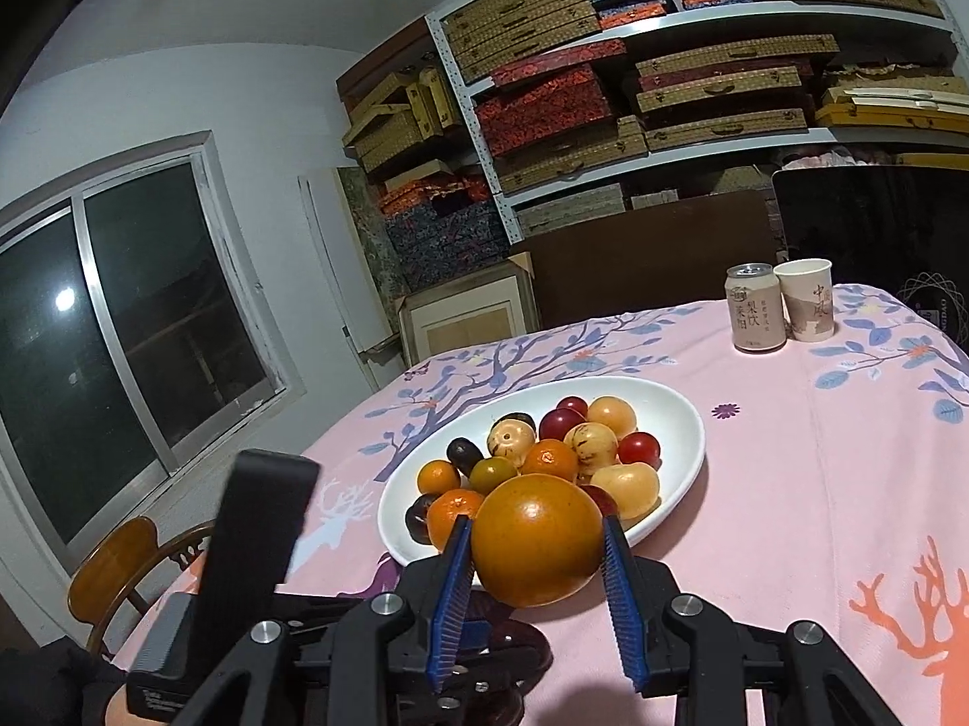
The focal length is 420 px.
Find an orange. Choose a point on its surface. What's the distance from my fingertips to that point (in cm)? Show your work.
Where the fingertips would meet: pixel (542, 536), depth ≈ 12.9 cm
Orange: pixel (537, 529), depth ≈ 10.3 cm
Ahead = object depth - fingertip depth = 10.3 - 12.9 = -2.6 cm
Right of the fingertips ≈ -0.1 cm
Down from the fingertips ≈ -0.9 cm
Straight-line distance = √(ahead² + right² + down²) = √((-2.6)² + (-0.1)² + (-0.9)²) = 2.8 cm
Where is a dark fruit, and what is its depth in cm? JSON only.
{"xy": [462, 453], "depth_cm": 32.1}
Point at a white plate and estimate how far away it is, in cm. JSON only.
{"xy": [664, 414], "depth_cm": 32.5}
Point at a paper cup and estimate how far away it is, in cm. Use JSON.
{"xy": [807, 278], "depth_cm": 35.0}
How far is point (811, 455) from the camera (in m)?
0.246
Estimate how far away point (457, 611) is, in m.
0.088
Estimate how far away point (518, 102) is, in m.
1.026
